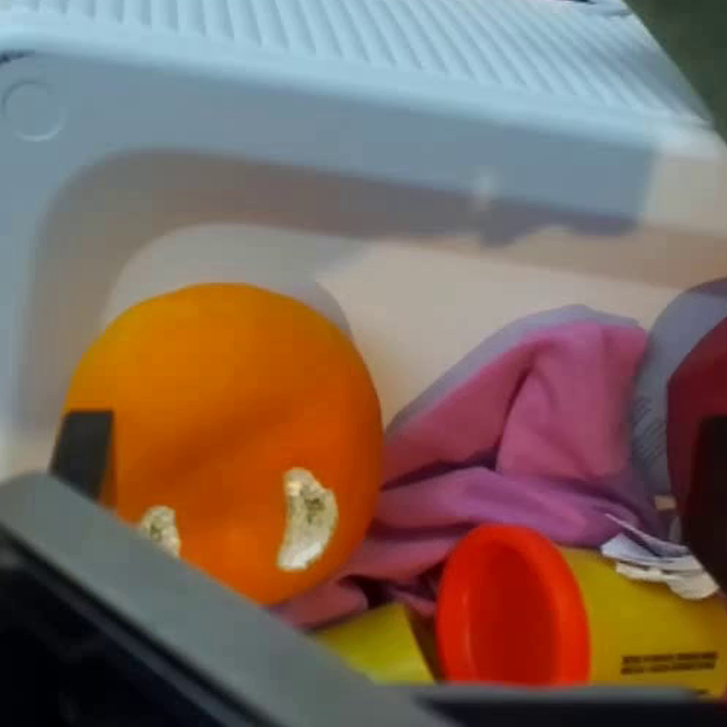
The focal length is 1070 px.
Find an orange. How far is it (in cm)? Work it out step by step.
Position in the image: (221, 369)
Edge pixels: (100, 336), (370, 516)
Size in the image = sqrt((370 - 100)^2 + (516 - 336)^2) = 324 px
Real size: about 8.3 cm
Distance from the camera = focal length * real size / size in the image = 1070 * 8.3 / 324 = 27.4 cm
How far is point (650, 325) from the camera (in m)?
0.274
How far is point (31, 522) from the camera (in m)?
0.109
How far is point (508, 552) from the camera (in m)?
0.256
